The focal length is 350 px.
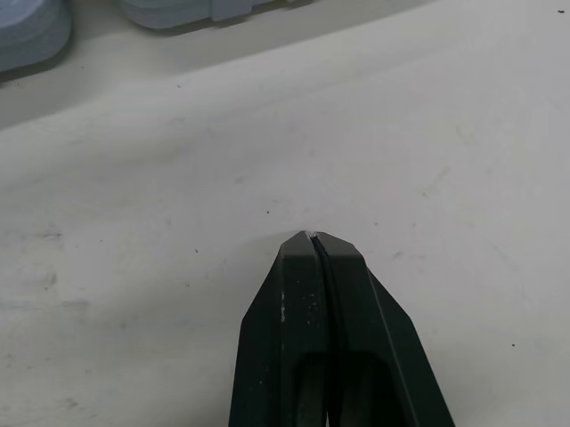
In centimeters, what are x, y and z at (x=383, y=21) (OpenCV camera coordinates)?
(3.3, -6.6, 11.7)

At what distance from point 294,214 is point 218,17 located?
65 millimetres

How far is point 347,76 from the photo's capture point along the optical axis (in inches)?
4.39

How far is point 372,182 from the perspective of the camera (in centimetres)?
10.5

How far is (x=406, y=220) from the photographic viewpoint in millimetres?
104

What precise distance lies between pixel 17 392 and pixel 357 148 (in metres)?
0.109

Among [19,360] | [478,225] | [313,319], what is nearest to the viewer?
[313,319]

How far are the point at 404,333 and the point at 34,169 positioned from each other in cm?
10.3

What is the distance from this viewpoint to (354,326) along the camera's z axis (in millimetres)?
60

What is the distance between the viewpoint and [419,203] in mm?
105

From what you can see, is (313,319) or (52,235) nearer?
(313,319)

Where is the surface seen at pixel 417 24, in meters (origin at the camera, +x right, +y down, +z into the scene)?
(0.045, -0.066, 0.118)

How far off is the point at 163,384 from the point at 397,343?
5.8 centimetres

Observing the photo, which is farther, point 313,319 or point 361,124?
point 361,124

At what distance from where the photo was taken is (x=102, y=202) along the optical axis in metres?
0.097

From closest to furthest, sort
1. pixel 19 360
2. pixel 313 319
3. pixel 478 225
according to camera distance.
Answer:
pixel 313 319
pixel 19 360
pixel 478 225

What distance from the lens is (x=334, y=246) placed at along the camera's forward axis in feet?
0.292

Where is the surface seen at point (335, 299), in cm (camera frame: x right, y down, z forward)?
(0.9, 1.6, 6.6)

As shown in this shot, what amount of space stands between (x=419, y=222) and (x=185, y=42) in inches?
3.55

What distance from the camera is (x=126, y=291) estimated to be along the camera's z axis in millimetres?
92

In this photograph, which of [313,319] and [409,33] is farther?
[409,33]

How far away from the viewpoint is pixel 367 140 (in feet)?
0.353
